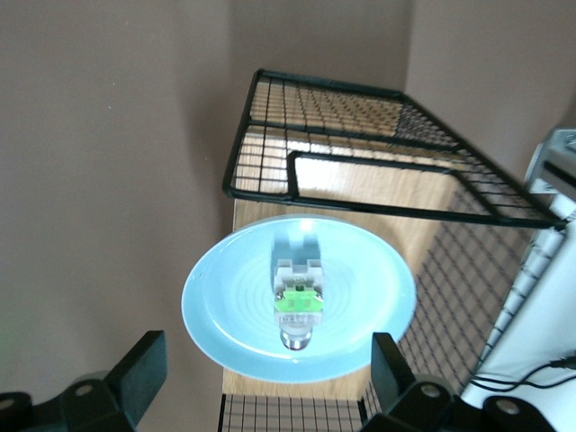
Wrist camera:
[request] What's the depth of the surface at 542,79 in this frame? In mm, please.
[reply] 362
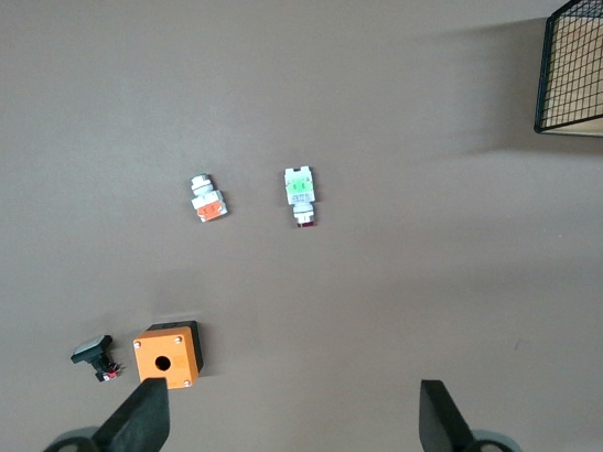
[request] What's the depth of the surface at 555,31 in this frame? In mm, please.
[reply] 575
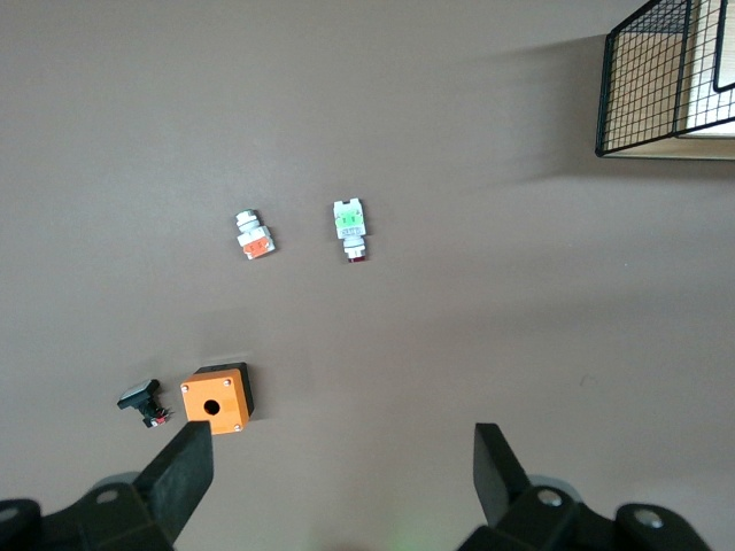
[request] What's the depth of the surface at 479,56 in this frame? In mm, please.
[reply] 587
